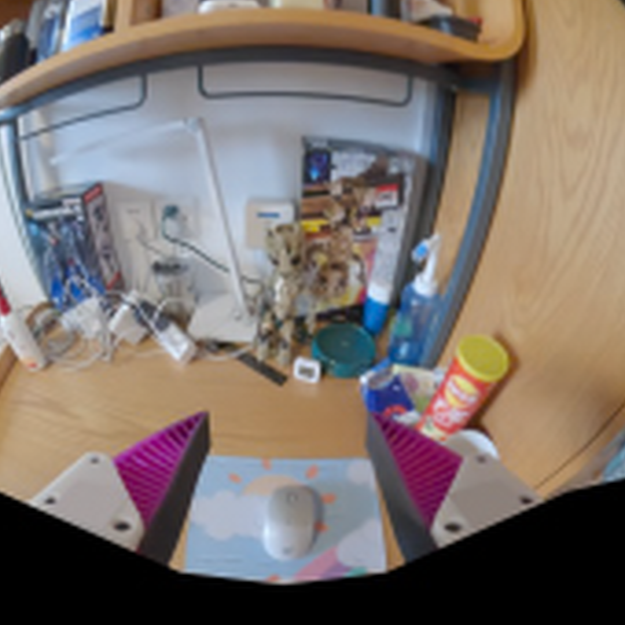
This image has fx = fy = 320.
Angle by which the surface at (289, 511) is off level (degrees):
16 deg
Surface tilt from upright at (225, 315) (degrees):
88 deg
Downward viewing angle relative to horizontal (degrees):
40 deg
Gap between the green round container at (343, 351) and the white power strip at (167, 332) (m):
0.210 m
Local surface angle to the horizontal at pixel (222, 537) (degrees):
1 deg
